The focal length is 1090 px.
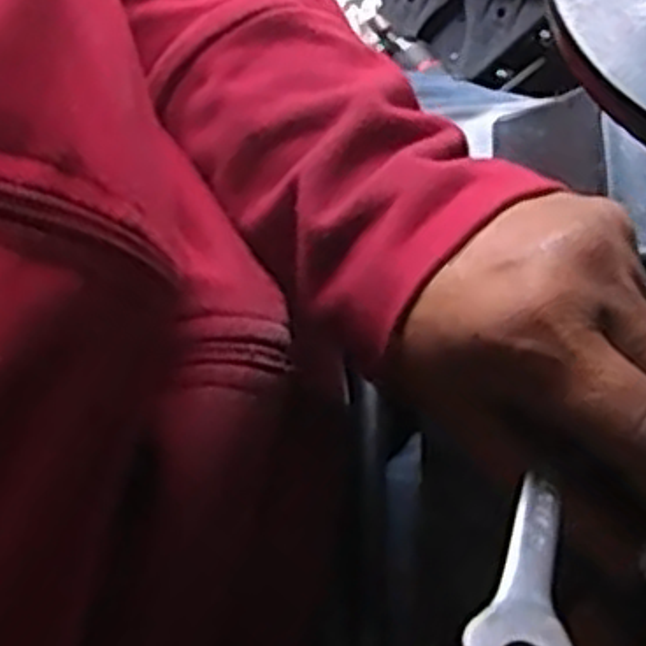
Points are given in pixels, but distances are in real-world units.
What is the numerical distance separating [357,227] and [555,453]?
80 millimetres

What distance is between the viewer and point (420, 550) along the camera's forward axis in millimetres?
382

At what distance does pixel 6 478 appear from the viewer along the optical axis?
0.221 metres

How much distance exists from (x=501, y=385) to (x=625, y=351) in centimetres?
3.2

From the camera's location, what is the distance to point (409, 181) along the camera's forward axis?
0.295 metres

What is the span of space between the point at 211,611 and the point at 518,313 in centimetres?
12.2

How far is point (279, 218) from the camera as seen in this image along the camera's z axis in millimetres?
322

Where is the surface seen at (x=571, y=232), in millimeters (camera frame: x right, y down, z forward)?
(63, -23, 268)

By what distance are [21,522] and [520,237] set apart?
0.422 ft

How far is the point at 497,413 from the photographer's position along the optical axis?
28.1 cm

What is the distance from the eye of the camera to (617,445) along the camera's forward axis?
0.260 m

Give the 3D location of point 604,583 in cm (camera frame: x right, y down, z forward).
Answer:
(7.6, 6.9, 29.3)

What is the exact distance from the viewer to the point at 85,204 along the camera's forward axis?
0.228m

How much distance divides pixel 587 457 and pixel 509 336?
0.124 ft

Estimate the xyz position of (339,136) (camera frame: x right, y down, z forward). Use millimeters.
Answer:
(5, -54, 312)

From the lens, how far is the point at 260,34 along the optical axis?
334 millimetres

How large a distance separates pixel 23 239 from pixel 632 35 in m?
0.123

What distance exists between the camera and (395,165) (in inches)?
11.76
